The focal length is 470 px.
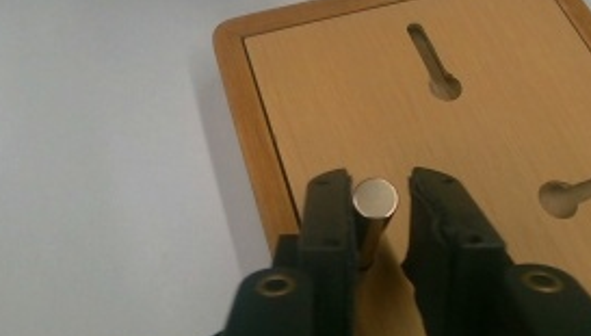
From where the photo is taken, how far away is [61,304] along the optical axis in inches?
5.32

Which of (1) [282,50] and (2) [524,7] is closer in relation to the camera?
(1) [282,50]

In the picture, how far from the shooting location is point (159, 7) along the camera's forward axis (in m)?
0.18

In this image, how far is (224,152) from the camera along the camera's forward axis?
15.3 centimetres

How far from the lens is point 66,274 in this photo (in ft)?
0.46

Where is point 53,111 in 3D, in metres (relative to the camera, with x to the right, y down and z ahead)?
(-0.078, -0.018, 0.161)

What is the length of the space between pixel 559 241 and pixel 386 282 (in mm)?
41

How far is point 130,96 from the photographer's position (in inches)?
6.39

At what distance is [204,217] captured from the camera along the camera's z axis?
144 mm

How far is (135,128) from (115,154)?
0.034 feet

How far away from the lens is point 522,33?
0.15 meters

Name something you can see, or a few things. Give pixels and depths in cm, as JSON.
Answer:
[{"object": "small metal pin", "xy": [375, 198], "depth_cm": 8.8}]

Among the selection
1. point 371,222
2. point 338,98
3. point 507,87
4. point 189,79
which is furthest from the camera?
point 189,79

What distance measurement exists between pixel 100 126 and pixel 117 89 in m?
0.01

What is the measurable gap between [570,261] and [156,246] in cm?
11.0

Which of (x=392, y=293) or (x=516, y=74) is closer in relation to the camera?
(x=392, y=293)

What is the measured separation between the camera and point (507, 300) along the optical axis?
6.1 centimetres

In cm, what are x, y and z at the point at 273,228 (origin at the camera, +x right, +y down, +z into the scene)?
(-0.5, 1.4, 10.6)
